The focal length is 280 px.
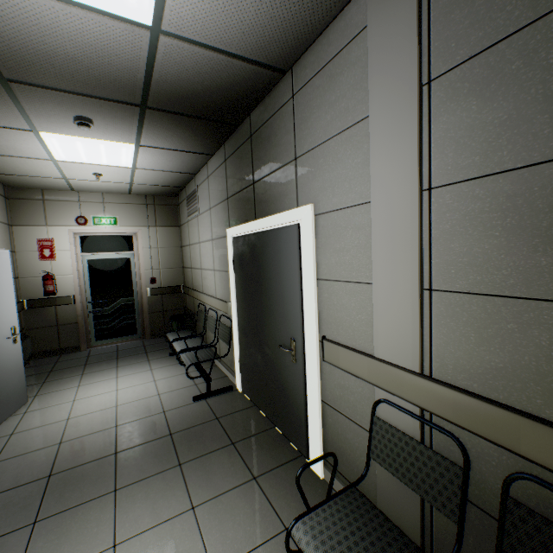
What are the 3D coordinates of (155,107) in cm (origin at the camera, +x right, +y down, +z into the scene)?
(-117, -163, 266)

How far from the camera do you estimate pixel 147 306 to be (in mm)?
6375

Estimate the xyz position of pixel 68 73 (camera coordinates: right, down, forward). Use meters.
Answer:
(-1.60, -1.56, 2.13)

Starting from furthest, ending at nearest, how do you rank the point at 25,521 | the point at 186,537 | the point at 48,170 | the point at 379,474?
the point at 48,170
the point at 25,521
the point at 186,537
the point at 379,474

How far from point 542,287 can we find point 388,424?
3.41 ft

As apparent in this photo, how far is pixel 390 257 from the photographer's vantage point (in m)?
1.52

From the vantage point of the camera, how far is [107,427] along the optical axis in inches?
121

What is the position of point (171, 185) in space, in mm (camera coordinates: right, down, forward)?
(-2088, -1813, 5500)

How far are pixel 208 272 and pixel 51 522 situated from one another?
335 cm

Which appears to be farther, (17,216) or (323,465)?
(17,216)

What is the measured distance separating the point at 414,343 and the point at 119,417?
11.2 ft

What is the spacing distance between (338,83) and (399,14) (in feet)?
1.57

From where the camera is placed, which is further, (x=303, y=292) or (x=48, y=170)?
(x=48, y=170)

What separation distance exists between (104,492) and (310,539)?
1845 millimetres

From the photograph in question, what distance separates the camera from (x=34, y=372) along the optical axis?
187 inches

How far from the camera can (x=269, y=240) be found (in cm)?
269

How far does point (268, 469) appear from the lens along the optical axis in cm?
237

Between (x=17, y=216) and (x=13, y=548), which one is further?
(x=17, y=216)

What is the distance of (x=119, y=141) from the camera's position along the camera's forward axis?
3367 millimetres

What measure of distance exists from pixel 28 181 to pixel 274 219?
196 inches

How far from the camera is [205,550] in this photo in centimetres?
174

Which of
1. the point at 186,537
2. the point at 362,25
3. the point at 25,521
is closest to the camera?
the point at 362,25

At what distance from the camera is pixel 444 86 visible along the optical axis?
123 centimetres
